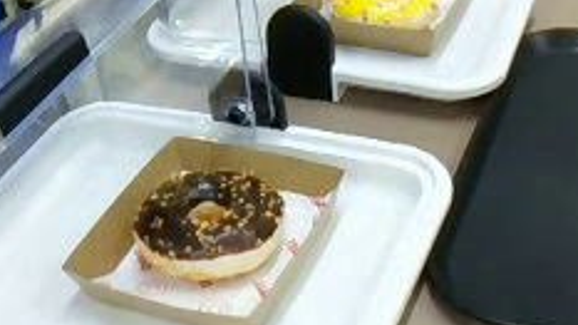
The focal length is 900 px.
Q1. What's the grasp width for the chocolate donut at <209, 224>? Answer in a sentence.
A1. To grasp the chocolate donut at <209, 224>, the gripper must open about 9.2 centimetres.

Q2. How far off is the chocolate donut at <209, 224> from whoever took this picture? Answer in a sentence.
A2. The chocolate donut at <209, 224> sits 55.9 centimetres from the camera.

